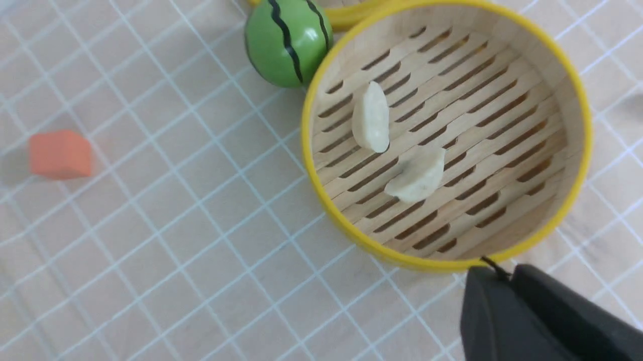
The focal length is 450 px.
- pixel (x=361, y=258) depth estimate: 40.8 centimeters
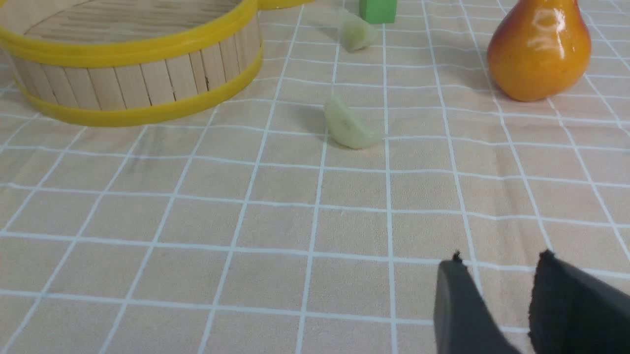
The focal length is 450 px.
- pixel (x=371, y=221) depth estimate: 29.5 centimeters
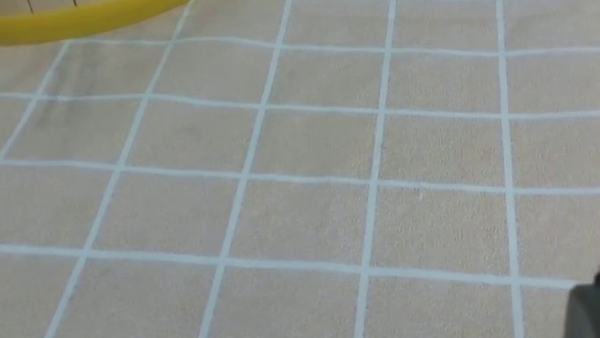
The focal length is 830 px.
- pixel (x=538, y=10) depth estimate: 37.8 centimeters
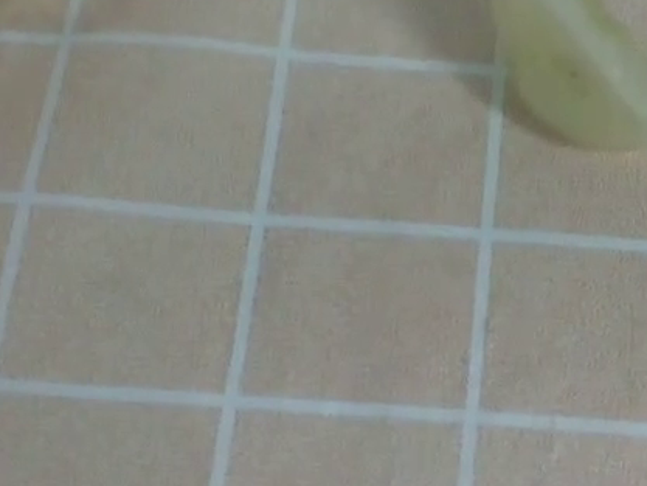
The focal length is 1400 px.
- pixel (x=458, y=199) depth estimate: 30.5 centimeters
